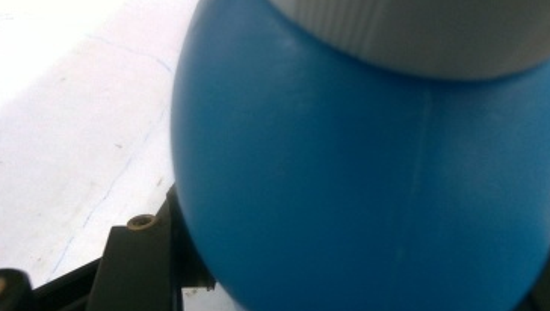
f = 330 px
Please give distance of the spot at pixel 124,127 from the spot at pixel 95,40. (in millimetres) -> Just about 88 millimetres.
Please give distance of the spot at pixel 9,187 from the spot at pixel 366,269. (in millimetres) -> Just about 226 millimetres.
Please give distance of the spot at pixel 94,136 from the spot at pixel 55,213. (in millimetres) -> Just about 54 millimetres.
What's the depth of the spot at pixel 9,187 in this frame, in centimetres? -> It's about 19.9 centimetres away.
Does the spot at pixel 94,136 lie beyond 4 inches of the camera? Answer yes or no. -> Yes.
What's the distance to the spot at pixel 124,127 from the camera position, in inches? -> Looks like 8.7 inches.
